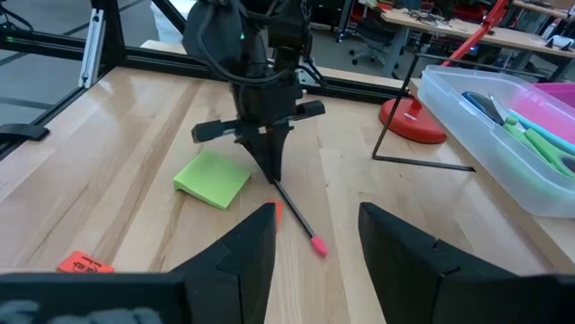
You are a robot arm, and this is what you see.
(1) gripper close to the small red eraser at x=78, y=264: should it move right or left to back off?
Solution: Right
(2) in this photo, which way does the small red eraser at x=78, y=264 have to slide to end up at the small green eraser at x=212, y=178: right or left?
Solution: Right
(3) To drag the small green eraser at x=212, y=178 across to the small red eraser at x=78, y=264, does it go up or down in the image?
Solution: Down
